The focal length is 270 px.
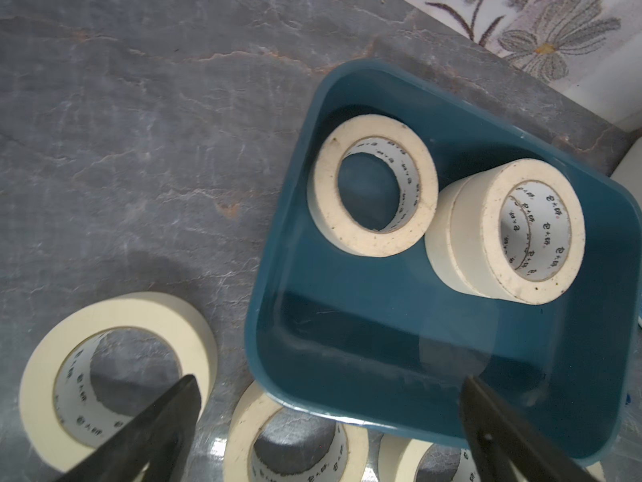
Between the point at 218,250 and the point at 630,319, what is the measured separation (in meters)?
0.395

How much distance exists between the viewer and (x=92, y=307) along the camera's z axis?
0.191 metres

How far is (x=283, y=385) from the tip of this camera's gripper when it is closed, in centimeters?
10.2

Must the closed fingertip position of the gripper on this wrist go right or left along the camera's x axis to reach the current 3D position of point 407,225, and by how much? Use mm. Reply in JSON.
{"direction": "right", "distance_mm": 74}

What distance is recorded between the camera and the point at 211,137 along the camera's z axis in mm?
247

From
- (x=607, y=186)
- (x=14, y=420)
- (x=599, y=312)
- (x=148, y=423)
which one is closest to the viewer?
(x=148, y=423)

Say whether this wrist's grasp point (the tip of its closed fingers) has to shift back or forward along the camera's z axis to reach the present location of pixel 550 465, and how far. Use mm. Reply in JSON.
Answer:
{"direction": "back", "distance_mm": 39}

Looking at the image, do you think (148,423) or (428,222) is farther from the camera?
(428,222)

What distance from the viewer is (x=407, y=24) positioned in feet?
0.968

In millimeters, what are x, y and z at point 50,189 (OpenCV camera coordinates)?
(-217, -39, 220)

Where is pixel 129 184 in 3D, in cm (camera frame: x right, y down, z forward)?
(-16.3, -4.5, 23.2)

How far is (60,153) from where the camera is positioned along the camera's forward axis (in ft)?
0.731

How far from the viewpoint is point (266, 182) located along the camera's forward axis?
0.255 meters

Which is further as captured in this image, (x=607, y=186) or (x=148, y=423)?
(x=607, y=186)

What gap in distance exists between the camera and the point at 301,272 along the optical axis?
0.830 ft

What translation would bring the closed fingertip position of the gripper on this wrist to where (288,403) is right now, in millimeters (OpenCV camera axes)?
(-24, 51, 82)

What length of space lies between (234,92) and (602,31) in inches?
15.55

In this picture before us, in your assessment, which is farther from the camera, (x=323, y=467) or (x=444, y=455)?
(x=444, y=455)

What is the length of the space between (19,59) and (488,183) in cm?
39.1

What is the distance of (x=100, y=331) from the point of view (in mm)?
192

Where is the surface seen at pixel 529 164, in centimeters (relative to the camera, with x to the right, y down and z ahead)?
(17.4, -6.0, 21.9)

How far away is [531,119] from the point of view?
0.324 meters

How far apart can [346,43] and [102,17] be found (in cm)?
22.0

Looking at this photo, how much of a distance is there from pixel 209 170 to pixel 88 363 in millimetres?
173

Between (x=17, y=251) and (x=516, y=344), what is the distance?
0.477 metres

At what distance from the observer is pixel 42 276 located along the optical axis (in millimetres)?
216

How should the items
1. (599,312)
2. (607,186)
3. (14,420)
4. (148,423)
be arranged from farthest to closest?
(599,312) > (607,186) > (14,420) > (148,423)
